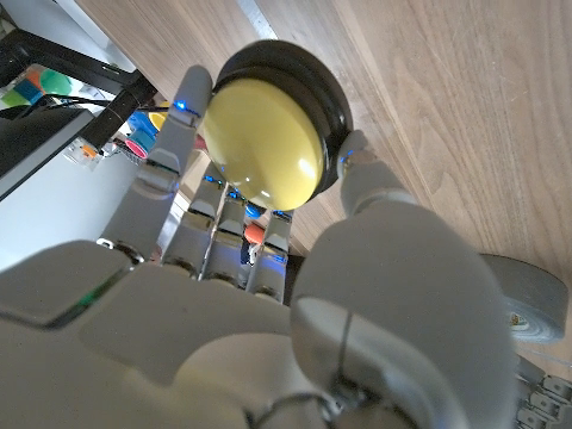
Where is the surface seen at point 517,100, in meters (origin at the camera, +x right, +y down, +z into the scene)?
(0.173, -0.079, 0.212)

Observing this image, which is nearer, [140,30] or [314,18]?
[314,18]

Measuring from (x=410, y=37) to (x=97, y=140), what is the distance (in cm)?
46.2

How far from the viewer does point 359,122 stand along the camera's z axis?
0.295 metres

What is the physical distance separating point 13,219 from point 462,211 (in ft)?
7.368

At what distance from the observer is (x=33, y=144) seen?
0.478 m

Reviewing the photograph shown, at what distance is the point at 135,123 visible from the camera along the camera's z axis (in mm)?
692

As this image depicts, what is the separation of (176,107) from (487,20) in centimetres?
20.6

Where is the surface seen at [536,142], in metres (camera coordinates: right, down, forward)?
(0.202, -0.054, 0.229)

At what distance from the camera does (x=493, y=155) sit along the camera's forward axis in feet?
0.837

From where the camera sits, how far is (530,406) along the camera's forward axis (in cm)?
29.5

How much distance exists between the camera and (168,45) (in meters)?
0.340

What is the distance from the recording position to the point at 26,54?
0.458 metres

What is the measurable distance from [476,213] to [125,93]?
1.812ft

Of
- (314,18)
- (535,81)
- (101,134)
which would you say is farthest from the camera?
(101,134)

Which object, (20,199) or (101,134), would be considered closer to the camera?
(101,134)

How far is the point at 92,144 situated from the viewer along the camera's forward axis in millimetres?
420
